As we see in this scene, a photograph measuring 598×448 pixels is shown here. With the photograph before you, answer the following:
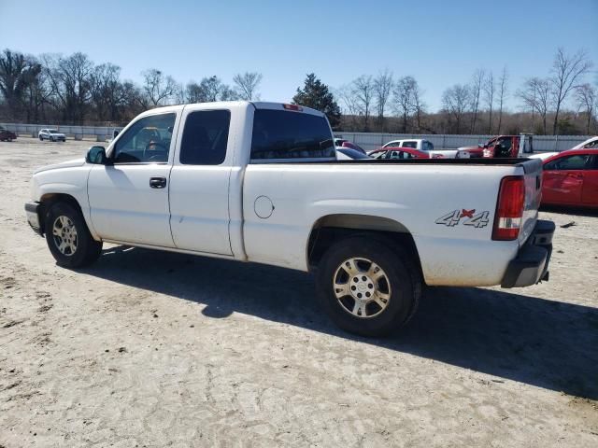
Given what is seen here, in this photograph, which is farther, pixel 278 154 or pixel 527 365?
pixel 278 154

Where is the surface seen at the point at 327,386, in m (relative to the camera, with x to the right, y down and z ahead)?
(0.20, 1.16, 3.12)

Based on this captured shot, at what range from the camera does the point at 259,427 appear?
2.68 meters

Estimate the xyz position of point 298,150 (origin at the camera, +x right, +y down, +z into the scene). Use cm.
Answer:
(-1, -82, 489)

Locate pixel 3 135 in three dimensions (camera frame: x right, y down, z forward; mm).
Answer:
(-34157, -10199, 50625)

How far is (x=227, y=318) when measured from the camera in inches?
168

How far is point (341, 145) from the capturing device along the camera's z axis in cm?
2175

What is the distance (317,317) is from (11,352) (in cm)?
263

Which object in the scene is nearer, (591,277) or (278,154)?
(278,154)

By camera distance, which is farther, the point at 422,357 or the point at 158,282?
the point at 158,282

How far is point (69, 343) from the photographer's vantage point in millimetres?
3727

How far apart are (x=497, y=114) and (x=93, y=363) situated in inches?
3202

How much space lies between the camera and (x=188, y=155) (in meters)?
4.62

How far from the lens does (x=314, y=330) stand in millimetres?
4043

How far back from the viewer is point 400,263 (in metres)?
3.60

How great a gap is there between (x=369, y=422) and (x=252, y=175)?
236cm

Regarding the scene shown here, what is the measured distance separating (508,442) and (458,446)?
311 mm

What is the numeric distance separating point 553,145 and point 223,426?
48253 millimetres

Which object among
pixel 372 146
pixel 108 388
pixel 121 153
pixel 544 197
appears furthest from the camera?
pixel 372 146

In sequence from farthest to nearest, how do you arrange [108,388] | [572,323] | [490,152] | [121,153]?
[490,152] → [121,153] → [572,323] → [108,388]

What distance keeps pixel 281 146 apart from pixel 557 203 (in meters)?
8.80

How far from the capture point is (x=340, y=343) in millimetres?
3799

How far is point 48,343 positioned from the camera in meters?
3.70
